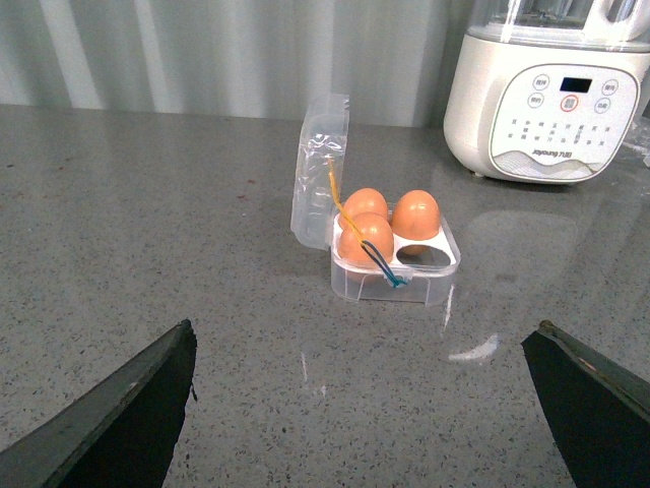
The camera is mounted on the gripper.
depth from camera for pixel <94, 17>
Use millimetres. 668 millimetres
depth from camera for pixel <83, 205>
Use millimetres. 432 millimetres
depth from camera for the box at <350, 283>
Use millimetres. 310 millimetres
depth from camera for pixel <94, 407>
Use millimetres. 69 millimetres
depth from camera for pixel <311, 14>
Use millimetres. 661 millimetres
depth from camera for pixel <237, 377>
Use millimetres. 252 millimetres
